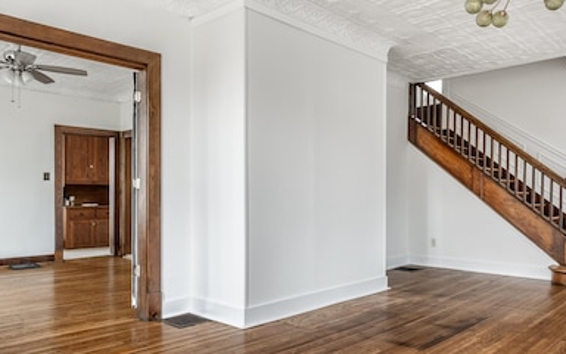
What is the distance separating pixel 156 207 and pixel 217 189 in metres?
0.54

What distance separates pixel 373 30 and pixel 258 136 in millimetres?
1985

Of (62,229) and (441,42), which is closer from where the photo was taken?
(441,42)

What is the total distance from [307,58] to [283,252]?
1.87 meters

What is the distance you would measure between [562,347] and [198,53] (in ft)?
12.7

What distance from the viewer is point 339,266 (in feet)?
16.2

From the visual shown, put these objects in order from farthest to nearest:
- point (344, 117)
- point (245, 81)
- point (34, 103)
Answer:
point (34, 103) > point (344, 117) > point (245, 81)

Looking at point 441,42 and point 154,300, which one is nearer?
point 154,300

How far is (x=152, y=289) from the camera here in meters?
4.28

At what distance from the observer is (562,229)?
605 centimetres

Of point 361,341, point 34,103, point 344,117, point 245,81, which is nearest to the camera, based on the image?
point 361,341

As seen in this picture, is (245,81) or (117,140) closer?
(245,81)

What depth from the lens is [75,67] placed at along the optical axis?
24.2 feet

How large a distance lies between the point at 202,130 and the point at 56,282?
323cm

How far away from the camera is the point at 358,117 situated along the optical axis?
5317mm

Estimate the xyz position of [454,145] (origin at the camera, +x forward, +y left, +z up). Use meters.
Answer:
(7.19, -2.60, 0.47)

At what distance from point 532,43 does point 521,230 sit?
94.7 inches

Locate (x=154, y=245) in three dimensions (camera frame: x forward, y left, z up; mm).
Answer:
(4334, 1113, -608)

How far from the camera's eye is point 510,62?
6428 millimetres

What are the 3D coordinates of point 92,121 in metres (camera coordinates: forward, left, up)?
(8.98, 3.32, 0.94)

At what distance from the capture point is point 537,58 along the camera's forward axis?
6.15 meters

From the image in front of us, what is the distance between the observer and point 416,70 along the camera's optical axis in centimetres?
694

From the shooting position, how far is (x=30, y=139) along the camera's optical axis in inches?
325
